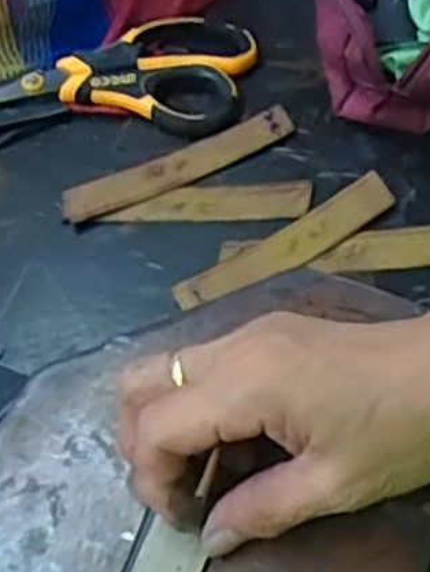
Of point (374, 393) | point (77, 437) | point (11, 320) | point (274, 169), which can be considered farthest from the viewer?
point (274, 169)

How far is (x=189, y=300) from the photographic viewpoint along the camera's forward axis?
39.6 cm

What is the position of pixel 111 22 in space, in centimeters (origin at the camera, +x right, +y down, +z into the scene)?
(-5.8, -15.0, 50.7)

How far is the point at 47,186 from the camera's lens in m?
0.451

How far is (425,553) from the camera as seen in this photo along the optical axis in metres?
0.303

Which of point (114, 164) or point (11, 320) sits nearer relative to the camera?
point (11, 320)

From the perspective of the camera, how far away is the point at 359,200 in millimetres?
423

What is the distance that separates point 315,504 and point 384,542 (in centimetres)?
4.6

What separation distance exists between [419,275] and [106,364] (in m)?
0.152

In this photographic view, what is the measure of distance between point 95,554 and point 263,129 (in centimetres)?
24.2

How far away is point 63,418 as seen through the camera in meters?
0.350

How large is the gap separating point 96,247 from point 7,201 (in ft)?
0.190

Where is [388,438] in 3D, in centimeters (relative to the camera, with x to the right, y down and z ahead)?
(5.6, 4.9, 26.9)

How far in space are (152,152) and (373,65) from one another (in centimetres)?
12.2

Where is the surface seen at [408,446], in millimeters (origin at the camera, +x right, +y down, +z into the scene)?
(63, 52, 271)

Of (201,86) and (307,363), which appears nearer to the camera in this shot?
(307,363)

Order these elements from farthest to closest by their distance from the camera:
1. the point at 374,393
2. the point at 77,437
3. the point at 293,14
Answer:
the point at 293,14, the point at 77,437, the point at 374,393

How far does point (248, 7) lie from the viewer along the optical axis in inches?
20.22

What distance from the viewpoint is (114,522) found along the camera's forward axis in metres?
0.322

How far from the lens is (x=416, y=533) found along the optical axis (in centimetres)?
30.8

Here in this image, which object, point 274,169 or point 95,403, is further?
point 274,169

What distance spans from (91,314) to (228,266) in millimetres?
68

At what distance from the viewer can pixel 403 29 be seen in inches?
17.51
